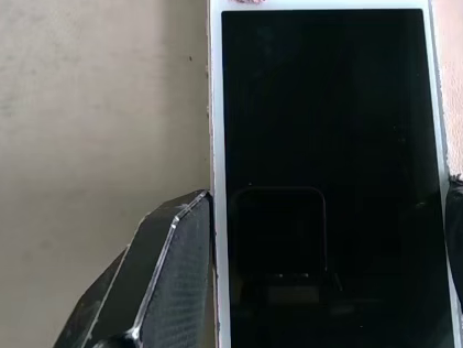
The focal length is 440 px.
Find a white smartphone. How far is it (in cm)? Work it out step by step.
Location: (326, 180)
Edge pixels: (212, 195), (448, 187)
Apparent size = √((448 − 212)² + (195 − 187)²) = 236 px
Actual size ≈ 5.3 cm
Distance from the camera = focal length × actual size ÷ apparent size = 440 × 5.3 ÷ 236 = 9.9 cm
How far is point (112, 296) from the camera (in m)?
0.063
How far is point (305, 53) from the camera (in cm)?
10.6
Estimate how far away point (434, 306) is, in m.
0.094
